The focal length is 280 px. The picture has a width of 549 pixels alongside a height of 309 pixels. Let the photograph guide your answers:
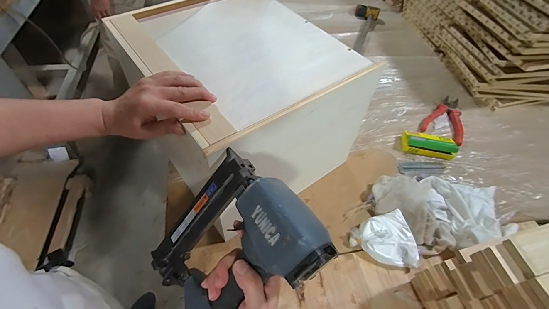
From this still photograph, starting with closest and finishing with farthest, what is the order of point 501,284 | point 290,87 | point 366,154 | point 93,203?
point 501,284 → point 290,87 → point 366,154 → point 93,203

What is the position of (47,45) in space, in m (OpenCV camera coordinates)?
(-1.358, -0.650, 1.704)

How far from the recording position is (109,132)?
0.38 metres

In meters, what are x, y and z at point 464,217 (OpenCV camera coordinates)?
(0.392, 0.129, 0.586)

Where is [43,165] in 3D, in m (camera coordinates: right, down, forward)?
(-1.157, 0.055, 1.429)

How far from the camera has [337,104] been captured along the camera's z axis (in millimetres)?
473

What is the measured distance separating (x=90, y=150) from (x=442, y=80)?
171.5cm

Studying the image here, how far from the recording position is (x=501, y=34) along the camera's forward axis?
72.7cm

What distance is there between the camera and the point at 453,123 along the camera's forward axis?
0.78m

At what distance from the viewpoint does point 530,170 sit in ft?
2.30

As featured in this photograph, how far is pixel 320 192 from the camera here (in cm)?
63.8

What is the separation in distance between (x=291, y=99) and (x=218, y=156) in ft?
0.49

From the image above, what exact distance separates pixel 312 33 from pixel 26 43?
6.384 feet

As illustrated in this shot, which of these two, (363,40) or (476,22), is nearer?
(476,22)

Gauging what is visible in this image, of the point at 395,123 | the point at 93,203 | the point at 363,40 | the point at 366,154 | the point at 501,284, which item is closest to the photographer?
the point at 501,284

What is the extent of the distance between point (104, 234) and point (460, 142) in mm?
1480

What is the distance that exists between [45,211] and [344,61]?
4.628ft

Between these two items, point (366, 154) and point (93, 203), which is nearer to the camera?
point (366, 154)

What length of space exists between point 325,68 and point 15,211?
145.8 centimetres

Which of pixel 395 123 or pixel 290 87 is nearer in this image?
pixel 290 87

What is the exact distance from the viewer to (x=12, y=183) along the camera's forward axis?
1.28m

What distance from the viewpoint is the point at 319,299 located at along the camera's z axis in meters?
0.50

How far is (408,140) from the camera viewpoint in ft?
2.32
